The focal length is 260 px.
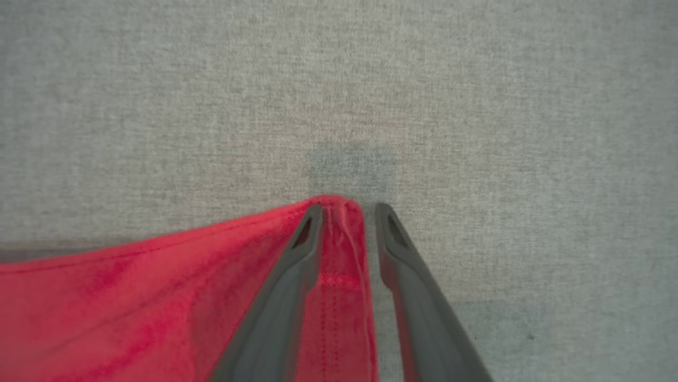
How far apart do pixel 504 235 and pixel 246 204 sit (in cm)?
10.4

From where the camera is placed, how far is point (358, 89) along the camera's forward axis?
101mm

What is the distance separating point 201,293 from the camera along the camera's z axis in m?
0.09

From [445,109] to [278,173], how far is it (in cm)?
7.1

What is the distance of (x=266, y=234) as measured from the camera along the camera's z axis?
9.4 cm

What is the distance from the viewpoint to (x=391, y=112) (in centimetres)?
10.2

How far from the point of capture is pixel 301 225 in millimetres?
84

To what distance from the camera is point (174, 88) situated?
3.72 inches

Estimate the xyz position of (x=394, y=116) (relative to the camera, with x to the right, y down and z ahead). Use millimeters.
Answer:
(22, -28, 102)

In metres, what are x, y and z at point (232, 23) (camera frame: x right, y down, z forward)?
(-0.040, -0.063, 0.097)

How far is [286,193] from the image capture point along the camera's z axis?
0.10 metres

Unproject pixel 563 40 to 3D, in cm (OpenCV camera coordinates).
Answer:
(9.9, -6.5, 11.0)

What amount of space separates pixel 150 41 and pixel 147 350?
11.2 centimetres

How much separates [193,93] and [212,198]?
39mm

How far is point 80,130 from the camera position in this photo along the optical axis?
3.60 inches

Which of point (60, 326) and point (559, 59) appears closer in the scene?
point (60, 326)

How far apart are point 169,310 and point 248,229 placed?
39 mm

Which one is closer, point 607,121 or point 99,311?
point 99,311

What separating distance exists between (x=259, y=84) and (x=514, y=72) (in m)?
0.10

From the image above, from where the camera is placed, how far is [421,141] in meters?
0.10
